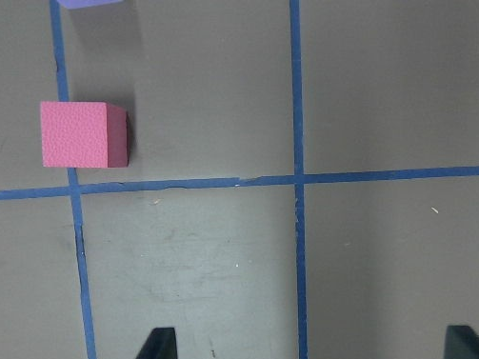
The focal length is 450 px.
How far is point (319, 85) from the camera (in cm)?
46.1
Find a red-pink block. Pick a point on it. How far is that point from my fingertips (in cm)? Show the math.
Where the fingertips would meet: pixel (310, 335), depth ≈ 15.9 cm
Red-pink block: pixel (83, 132), depth ≈ 40.6 cm
Forward = object depth - fingertip depth = 40.6 - 15.9 = 24.7 cm
Right of the fingertips ≈ -18.9 cm
Down from the fingertips ≈ -12.5 cm
Distance = sqrt(forward^2 + right^2 + down^2) = sqrt(24.7^2 + (-18.9)^2 + (-12.5)^2) = 33.5 cm
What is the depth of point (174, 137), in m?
0.466
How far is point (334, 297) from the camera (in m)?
0.499
